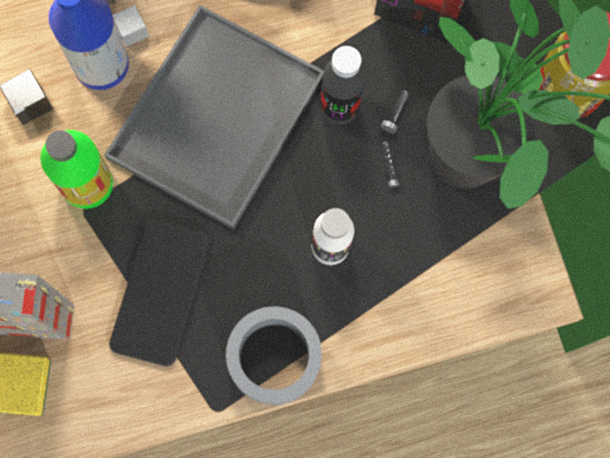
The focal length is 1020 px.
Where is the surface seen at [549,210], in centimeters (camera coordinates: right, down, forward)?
(42.6, -3.2, 177.1)

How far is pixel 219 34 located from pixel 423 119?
26.6cm

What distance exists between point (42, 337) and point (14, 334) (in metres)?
0.030

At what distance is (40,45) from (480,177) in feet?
1.797

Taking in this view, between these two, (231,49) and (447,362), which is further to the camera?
(447,362)

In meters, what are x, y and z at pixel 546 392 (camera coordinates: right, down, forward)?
(0.449, 0.302, 1.889)

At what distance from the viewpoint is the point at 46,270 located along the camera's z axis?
1162 mm

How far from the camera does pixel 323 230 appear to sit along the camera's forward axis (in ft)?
3.478

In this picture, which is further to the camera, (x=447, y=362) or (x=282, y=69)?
(x=447, y=362)

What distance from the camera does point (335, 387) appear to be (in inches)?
44.82

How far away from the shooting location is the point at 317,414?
6.139 ft

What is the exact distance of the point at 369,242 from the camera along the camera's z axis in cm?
117.7

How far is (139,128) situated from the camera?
1.199m

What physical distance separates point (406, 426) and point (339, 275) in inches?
30.75

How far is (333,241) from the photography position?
3.531ft

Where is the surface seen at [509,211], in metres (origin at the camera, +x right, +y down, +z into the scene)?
(0.239, -0.021, 1.189)

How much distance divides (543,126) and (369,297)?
295 millimetres

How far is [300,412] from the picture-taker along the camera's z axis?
6.140 feet

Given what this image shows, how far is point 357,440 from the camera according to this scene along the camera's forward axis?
1.862 meters

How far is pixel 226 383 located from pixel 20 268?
26.9 cm
